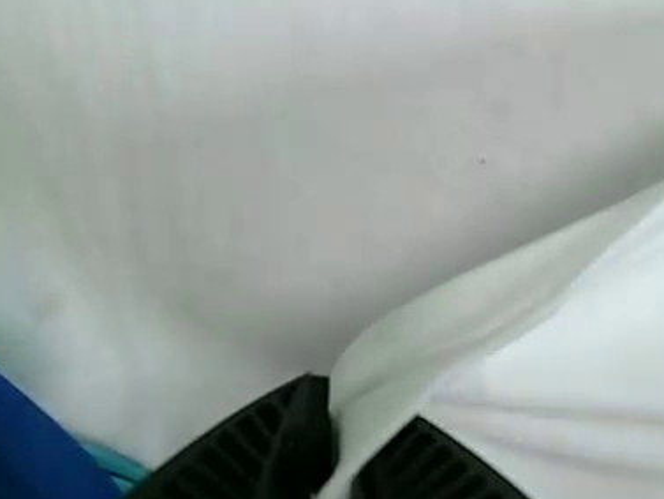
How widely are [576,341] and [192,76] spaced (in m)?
0.092

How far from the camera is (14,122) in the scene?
0.170 metres

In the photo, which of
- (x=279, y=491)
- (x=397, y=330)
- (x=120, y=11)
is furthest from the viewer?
(x=120, y=11)

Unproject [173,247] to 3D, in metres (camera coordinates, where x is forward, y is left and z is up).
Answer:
(0.173, 0.034, 0.000)

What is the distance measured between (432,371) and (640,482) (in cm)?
5.5

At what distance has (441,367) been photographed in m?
0.133

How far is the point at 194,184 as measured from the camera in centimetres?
16.9

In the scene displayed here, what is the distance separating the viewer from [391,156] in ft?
0.540

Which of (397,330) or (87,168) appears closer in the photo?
(397,330)

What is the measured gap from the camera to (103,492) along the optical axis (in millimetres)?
147

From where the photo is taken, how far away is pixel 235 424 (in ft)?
0.384

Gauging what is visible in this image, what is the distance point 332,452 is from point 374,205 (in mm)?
60

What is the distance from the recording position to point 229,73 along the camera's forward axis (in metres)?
0.164

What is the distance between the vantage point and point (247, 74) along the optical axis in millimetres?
164

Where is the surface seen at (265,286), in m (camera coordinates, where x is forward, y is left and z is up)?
(0.174, 0.015, -0.008)

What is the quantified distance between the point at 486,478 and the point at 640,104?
90 millimetres

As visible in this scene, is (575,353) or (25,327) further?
(25,327)

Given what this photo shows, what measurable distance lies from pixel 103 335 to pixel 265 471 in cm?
8.4

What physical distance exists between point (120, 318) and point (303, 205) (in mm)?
48

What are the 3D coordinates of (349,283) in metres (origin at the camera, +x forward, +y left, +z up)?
(0.172, -0.004, -0.007)

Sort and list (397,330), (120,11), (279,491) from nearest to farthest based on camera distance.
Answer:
(279,491)
(397,330)
(120,11)

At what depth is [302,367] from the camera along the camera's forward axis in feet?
0.582

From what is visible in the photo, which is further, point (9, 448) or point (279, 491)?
point (9, 448)
